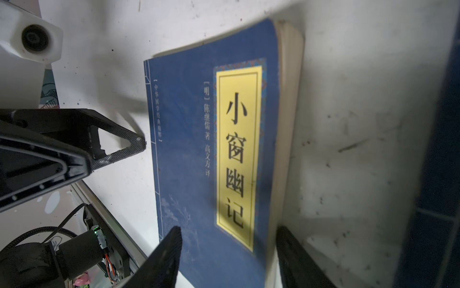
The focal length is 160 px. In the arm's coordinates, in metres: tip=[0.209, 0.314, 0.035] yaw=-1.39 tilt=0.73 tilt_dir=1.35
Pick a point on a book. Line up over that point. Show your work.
Book: pixel (222, 85)
Going straight down, the gripper lands at: (233, 228)
Error right in the image ≈ -0.005 m
Error up in the image ≈ 0.078 m
Image right, in the arm's axes = (cos(yaw), sin(yaw)) = (cos(-1.39), sin(-1.39)) = (0.180, -0.984)
Image up, in the arm's axes = (-sin(yaw), cos(yaw)) = (0.984, 0.180)
Move = error right * image right + error up * image up = -0.005 * (0.180, -0.984) + 0.078 * (0.984, 0.180) = (0.076, 0.019) m
New position = tip + move = (0.209, 0.314) + (0.076, 0.019) = (0.285, 0.333) m
Distance to move = sqrt(0.076^2 + 0.019^2) = 0.078 m
Lined up before the move (within 0.02 m)? 0.078 >= 0.02, so no
